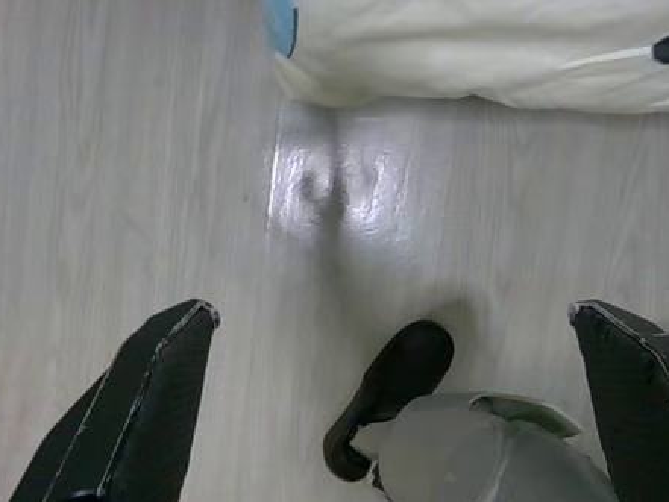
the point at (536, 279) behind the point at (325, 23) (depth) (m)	0.362
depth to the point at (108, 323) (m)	0.646
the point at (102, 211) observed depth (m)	0.627
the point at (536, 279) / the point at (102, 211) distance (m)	0.450
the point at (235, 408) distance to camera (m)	0.656
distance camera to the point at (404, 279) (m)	0.634
